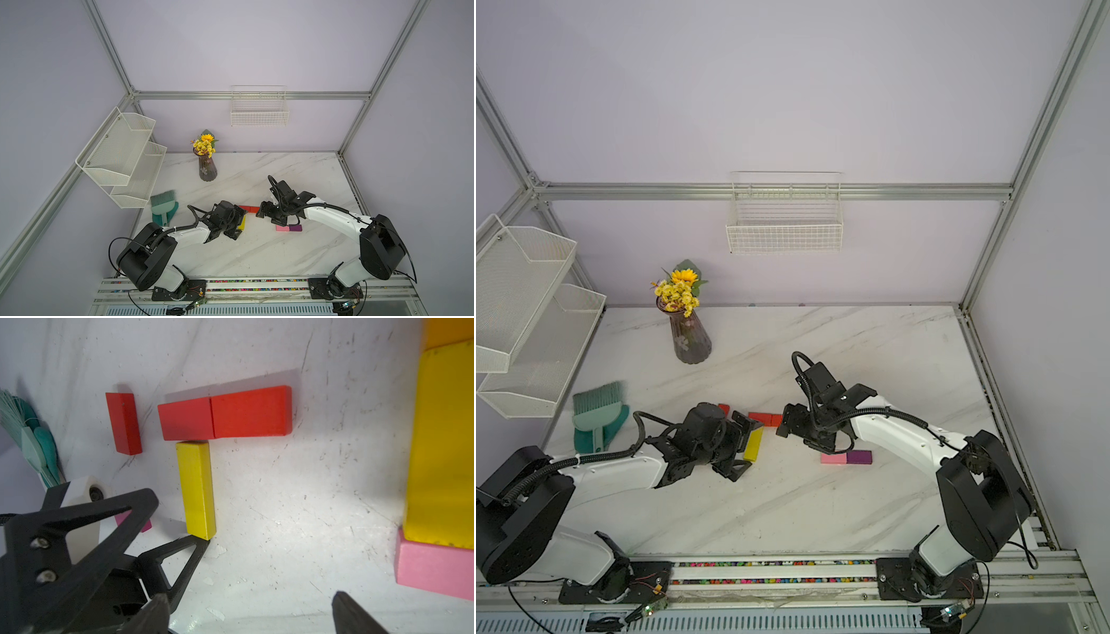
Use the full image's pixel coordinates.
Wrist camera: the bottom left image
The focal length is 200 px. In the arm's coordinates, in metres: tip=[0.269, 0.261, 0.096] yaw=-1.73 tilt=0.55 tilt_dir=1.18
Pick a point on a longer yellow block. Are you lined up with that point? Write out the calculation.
Longer yellow block: pixel (458, 438)
Spot straight below the gripper: (302, 525)
Gap right in the picture ≈ 0.071 m
Gap up in the picture ≈ 0.070 m
Picture right, in the arm's axes = (cos(yaw), sin(yaw)) = (cos(-1.73), sin(-1.73)) = (-0.159, -0.987)
Picture up, in the arm's axes = (-sin(yaw), cos(yaw)) = (0.987, -0.159)
Move = gap right × picture right + gap up × picture up = 0.071 × (-0.159, -0.987) + 0.070 × (0.987, -0.159) = (0.058, -0.081) m
Target = tip + move = (0.269, 0.261) + (0.058, -0.081) = (0.327, 0.180) m
Distance to move = √(0.058² + (-0.081)²) = 0.100 m
Lined up (within 0.02 m)? 0.100 ≥ 0.02, so no
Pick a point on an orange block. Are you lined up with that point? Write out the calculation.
Orange block: pixel (469, 327)
Spot straight below the gripper: (302, 525)
Gap right in the picture ≈ 0.063 m
Gap up in the picture ≈ 0.111 m
Picture right, in the arm's axes = (cos(yaw), sin(yaw)) = (cos(-1.73), sin(-1.73)) = (-0.159, -0.987)
Picture up, in the arm's axes = (-sin(yaw), cos(yaw)) = (0.987, -0.159)
Move = gap right × picture right + gap up × picture up = 0.063 × (-0.159, -0.987) + 0.111 × (0.987, -0.159) = (0.100, -0.080) m
Target = tip + move = (0.269, 0.261) + (0.100, -0.080) = (0.369, 0.181) m
Distance to move = √(0.100² + (-0.080)²) = 0.128 m
Lined up (within 0.02 m)? 0.128 ≥ 0.02, so no
